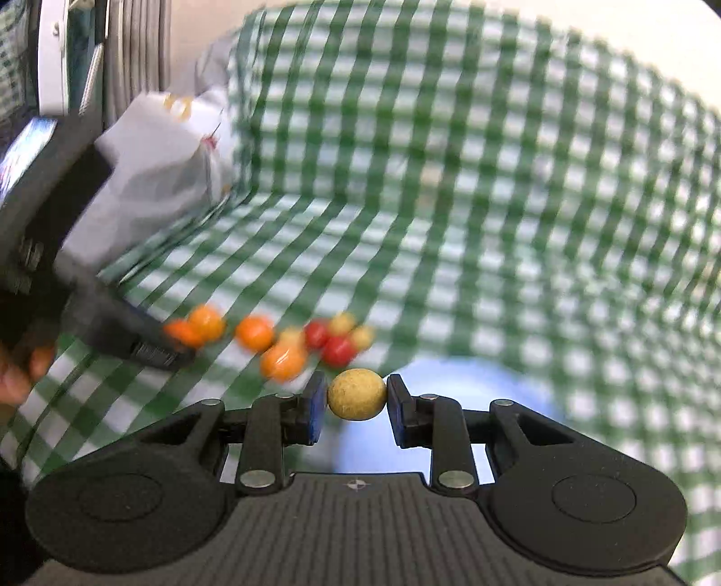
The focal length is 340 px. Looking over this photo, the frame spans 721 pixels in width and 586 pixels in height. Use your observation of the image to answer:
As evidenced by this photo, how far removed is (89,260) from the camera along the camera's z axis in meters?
0.324

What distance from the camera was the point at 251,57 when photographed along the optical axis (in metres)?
0.498

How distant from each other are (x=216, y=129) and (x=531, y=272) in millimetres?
614

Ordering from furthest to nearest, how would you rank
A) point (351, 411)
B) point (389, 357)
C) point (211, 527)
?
point (389, 357)
point (351, 411)
point (211, 527)

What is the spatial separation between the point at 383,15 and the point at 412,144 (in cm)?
26.6

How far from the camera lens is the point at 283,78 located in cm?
52.1

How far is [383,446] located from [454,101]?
52.4 centimetres

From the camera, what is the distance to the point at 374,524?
46mm

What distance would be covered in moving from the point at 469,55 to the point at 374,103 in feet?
0.635

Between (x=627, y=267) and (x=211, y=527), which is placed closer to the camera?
(x=211, y=527)

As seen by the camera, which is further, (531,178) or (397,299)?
(531,178)

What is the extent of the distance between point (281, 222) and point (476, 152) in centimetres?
35.6

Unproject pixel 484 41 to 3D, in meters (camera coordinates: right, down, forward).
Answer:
(0.216, -0.446, 0.419)

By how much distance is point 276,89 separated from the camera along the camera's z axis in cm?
53.1

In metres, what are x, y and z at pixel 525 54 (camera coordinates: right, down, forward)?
(0.288, -0.425, 0.408)

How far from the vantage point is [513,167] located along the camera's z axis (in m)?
0.505

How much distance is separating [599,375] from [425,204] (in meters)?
0.404

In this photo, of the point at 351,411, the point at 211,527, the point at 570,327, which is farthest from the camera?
the point at 570,327

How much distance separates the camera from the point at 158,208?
0.429 m

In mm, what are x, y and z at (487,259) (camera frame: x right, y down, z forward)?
(207, -68, 510)

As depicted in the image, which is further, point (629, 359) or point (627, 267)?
point (627, 267)

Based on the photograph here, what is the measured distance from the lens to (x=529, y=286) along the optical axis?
1.535ft

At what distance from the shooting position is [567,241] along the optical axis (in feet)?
1.744
